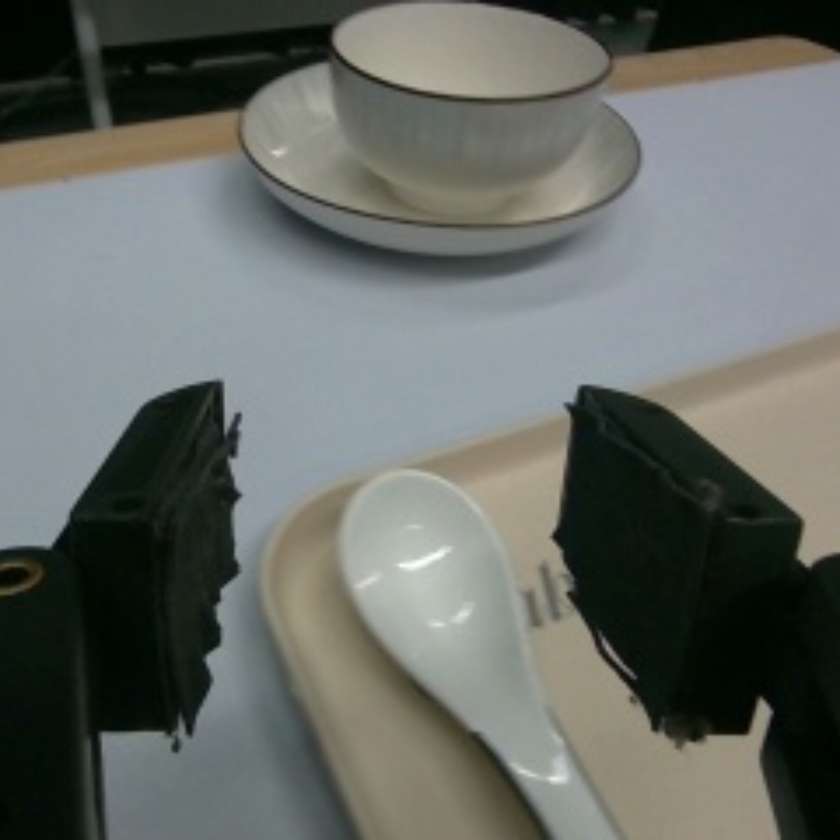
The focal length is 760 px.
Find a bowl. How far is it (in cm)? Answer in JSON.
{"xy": [484, 124], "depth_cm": 27.4}
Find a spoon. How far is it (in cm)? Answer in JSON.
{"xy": [425, 561], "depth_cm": 20.6}
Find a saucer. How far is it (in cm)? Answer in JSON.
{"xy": [358, 215], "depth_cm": 29.0}
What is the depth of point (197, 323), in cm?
29.1
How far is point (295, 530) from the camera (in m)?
0.207
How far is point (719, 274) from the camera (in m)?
0.326
